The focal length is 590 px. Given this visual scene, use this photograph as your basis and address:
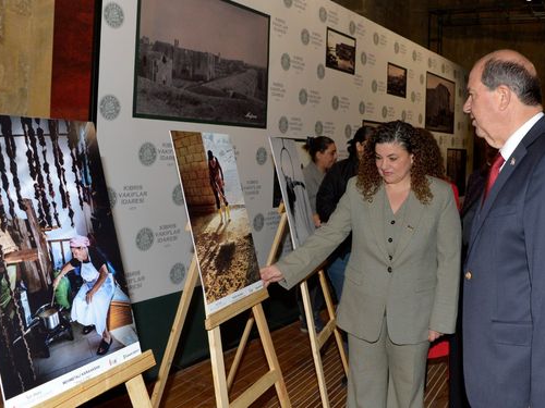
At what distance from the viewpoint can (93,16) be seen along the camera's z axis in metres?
3.41

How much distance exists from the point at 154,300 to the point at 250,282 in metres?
1.26

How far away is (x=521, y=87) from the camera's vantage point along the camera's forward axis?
5.67ft

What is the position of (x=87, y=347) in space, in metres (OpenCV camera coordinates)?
(-0.57, 0.45, 1.84)

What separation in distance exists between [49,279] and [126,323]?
0.37m

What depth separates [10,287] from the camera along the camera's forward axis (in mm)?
1629

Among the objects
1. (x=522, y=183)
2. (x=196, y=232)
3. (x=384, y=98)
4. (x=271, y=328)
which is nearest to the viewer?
(x=522, y=183)

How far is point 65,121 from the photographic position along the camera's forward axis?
2.00 metres

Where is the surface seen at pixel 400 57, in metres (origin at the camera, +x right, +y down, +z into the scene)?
(1.64, -1.88, 7.55)

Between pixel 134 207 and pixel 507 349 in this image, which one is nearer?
pixel 507 349

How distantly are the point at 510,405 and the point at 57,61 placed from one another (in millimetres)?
3022

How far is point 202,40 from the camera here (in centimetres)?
418

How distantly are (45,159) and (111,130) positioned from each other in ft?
5.49

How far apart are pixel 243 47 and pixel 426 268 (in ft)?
8.57

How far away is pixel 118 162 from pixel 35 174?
1.74 m

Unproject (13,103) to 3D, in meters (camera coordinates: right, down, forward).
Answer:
(-1.54, -0.60, 3.50)

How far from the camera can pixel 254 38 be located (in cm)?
470

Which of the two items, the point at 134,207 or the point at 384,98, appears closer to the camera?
the point at 134,207

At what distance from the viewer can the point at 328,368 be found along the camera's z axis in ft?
14.0

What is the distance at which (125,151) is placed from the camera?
11.8 ft

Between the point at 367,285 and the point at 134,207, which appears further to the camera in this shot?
the point at 134,207

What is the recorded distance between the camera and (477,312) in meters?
1.78

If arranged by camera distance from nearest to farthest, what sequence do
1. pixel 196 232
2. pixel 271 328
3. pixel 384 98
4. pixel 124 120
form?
pixel 196 232 → pixel 124 120 → pixel 271 328 → pixel 384 98
